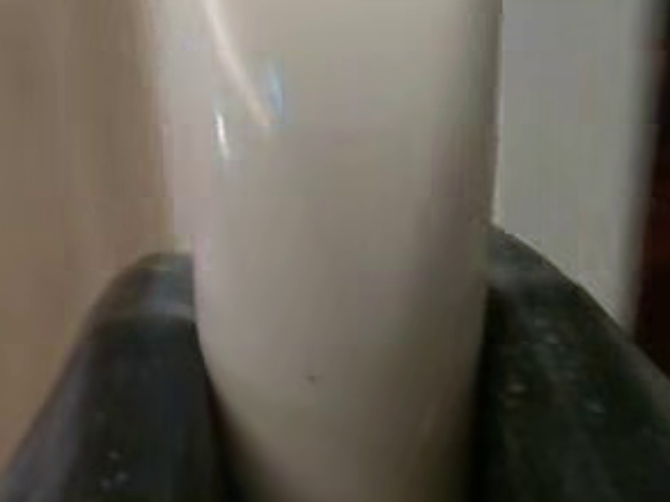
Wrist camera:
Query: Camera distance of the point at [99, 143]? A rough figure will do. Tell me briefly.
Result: The point at [99, 143] sits 35 inches from the camera.
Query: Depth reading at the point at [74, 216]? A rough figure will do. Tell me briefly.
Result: The point at [74, 216] sits 35 inches from the camera.
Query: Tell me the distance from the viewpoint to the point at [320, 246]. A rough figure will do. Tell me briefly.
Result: The distance from the camera to the point at [320, 246] is 2 inches.
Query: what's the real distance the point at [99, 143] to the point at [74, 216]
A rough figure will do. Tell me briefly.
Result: As the crow flies, the point at [99, 143] to the point at [74, 216] is 3 inches.
